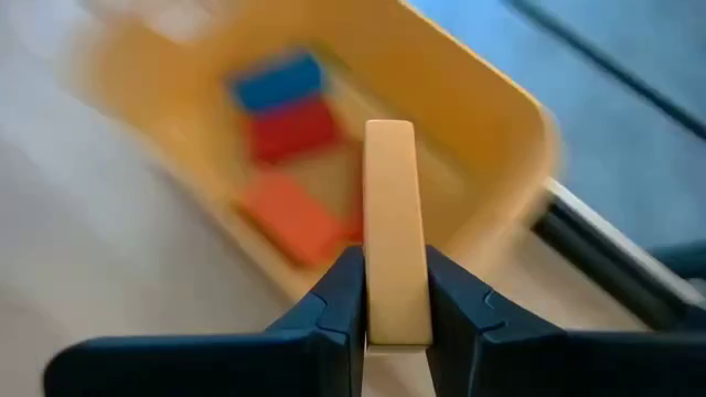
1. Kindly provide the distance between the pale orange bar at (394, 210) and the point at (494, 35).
Close to 143.0 cm.
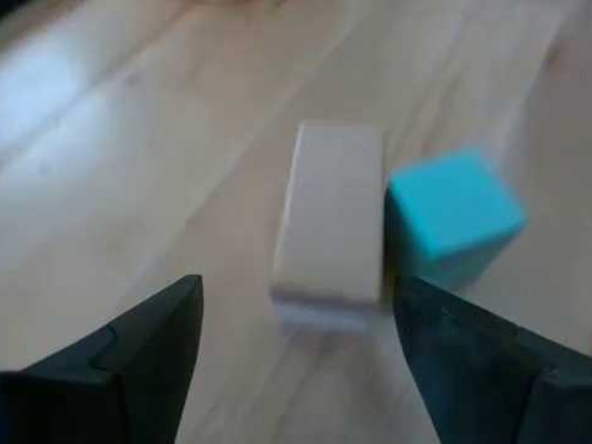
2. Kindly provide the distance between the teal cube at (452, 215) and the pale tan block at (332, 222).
Close to 3.4 cm.
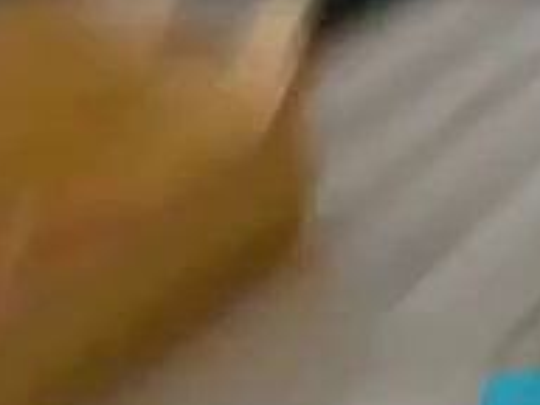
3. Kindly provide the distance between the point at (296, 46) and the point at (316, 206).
Close to 6.2 cm.
